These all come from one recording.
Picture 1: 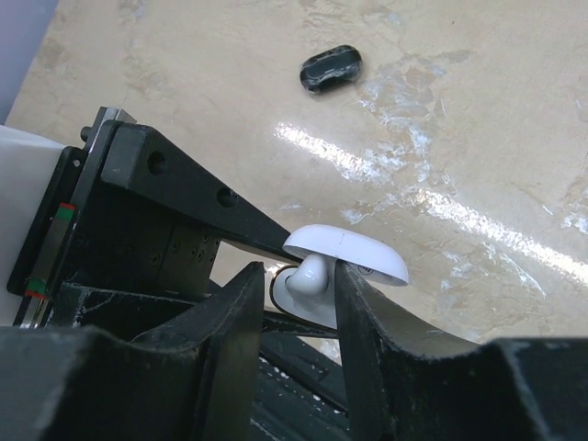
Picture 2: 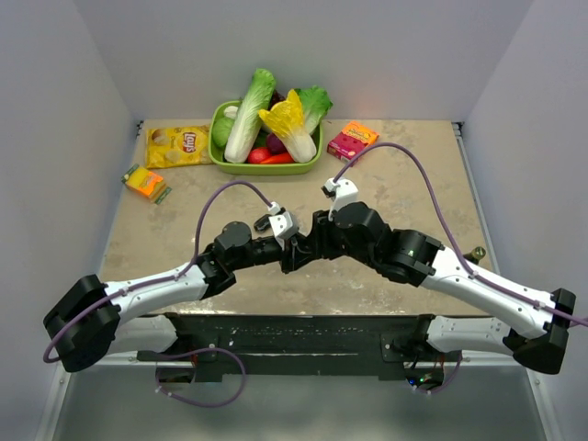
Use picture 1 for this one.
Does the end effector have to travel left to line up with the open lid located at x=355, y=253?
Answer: no
